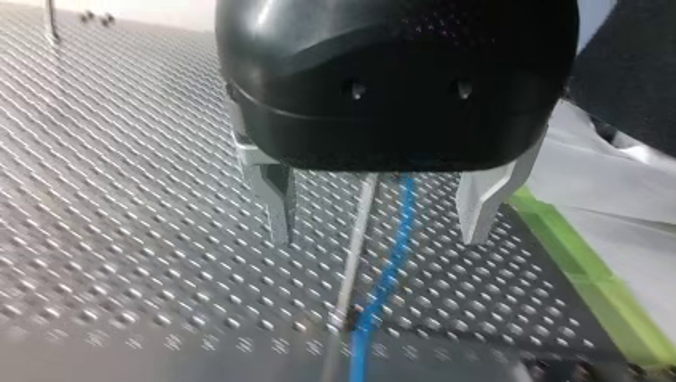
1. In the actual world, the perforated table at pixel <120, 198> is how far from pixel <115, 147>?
Roughly 88 mm in a straight line.
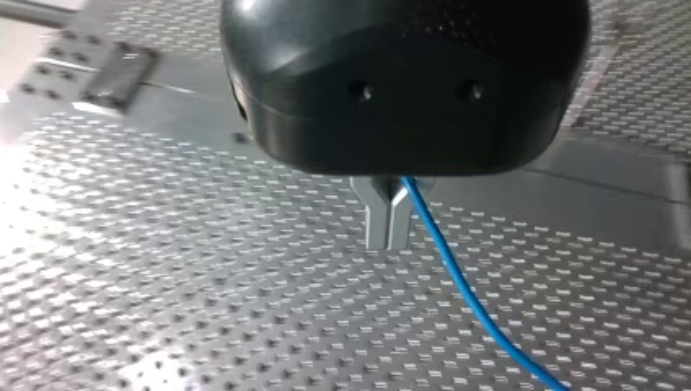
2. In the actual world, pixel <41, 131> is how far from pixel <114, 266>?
Roughly 186 mm in a straight line.
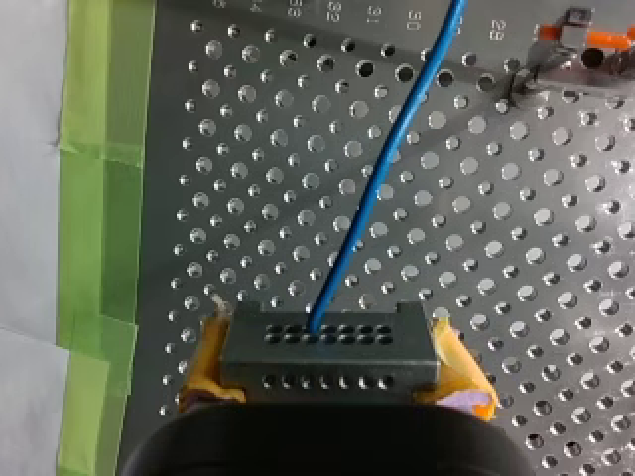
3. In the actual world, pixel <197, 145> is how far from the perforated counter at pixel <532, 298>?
Roughly 195 mm in a straight line.
